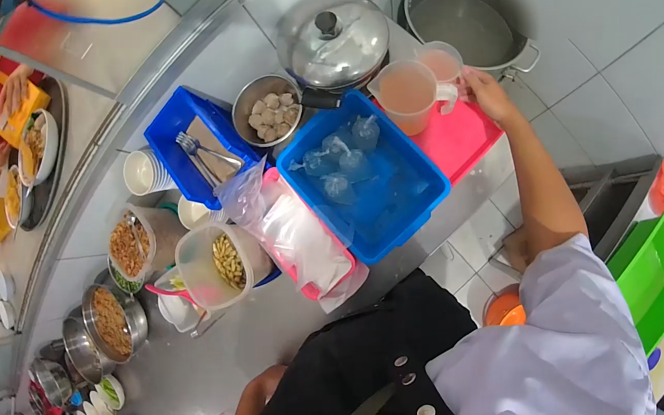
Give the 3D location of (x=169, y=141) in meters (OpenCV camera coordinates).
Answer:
(-0.365, -0.142, 0.634)

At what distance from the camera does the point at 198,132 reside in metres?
0.668

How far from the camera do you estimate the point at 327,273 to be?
650 mm

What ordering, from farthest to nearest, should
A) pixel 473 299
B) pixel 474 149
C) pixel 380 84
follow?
pixel 473 299
pixel 474 149
pixel 380 84

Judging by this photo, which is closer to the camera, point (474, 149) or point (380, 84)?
point (380, 84)

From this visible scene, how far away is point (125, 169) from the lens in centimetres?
58.8

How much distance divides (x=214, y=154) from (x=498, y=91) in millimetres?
605

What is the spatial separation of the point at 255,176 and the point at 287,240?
0.499 ft

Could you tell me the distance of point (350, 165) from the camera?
659 mm

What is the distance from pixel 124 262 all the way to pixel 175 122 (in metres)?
0.365

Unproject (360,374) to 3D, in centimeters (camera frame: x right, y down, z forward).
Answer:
(2.9, 18.2, 31.1)

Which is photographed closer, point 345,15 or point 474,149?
point 345,15

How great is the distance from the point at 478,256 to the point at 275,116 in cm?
121.2

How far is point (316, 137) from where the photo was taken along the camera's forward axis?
2.275 ft

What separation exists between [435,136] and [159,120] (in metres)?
0.615

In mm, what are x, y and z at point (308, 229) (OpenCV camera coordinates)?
(-48, 46, 653)

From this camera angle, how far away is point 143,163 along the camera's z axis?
0.619 metres

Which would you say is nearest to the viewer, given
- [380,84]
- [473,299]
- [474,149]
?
[380,84]

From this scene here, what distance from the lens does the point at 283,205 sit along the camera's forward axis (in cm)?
68.5

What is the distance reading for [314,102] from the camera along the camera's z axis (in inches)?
24.24

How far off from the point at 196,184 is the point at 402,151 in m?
0.454

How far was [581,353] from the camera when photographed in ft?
0.583
